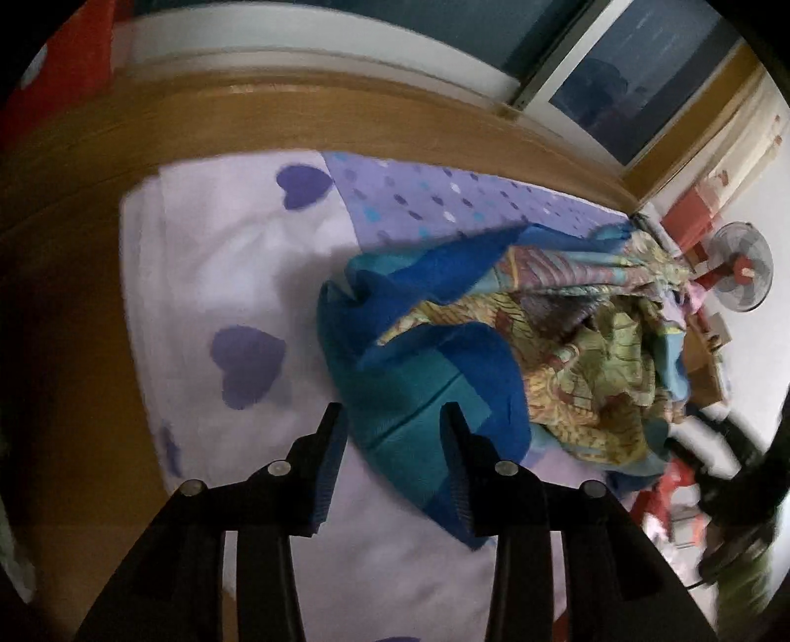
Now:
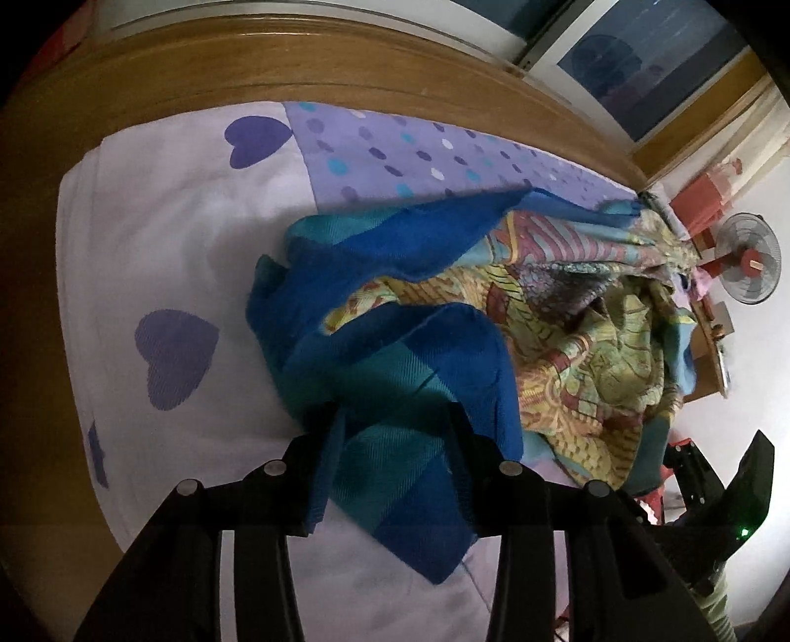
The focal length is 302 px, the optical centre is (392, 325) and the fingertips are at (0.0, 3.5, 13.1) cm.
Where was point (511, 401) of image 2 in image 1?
[520, 397]
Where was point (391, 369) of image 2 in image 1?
[427, 372]
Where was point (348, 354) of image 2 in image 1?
[396, 362]
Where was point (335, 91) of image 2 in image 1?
[358, 142]
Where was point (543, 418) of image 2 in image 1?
[546, 410]
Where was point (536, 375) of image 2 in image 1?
[539, 373]
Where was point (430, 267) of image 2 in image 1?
[452, 295]
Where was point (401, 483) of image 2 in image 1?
[440, 466]
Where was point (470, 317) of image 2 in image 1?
[484, 333]
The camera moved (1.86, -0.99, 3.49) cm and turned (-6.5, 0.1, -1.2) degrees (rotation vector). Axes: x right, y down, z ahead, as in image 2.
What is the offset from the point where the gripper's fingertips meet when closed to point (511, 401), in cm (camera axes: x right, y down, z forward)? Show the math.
Same point in image 1: (520, 397)
Lens distortion: too large to triangulate
Estimated depth ≈ 13.3 cm
Right of the camera ≈ 5.7 cm
Down from the camera ≈ 3.6 cm
Offset = (right, down, depth) - fingertips = (5.7, 3.6, 13.3) - (0.0, 3.5, 13.1) = (5.7, 0.1, 0.2) cm
Would the fingertips close on that exact spot? no
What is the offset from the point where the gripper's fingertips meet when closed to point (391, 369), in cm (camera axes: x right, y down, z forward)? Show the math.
Same point in image 1: (427, 372)
Lens distortion: small
Without the rotation = (427, 372) rotated by (6.5, -0.1, 1.2) degrees = (425, 338)
Parallax in x = 425 - 391 = 34 px
Pixels from centre = 425 - 392 = 33 px
Depth = (focal length * move right - pixels from centre * move ahead) / parallax = (302 * 1.86 - 33 * 3.49) / 34 = (561.72 - 115.17) / 34 = 446.55 / 34 = 13.1 cm
Right of the camera = (x - centre x) * depth / focal length = (391 - 392) * 13.1 / 302 = 0.0 cm
Down from the camera = (y - centre y) * depth / focal length = (369 - 325) * 13.1 / 302 = 1.9 cm
Offset = (right, down, depth) - fingertips = (0.0, 1.9, 13.1) - (0.0, 3.5, 13.1) = (0.0, -1.6, 0.0) cm
Would the fingertips close on that exact spot? maybe
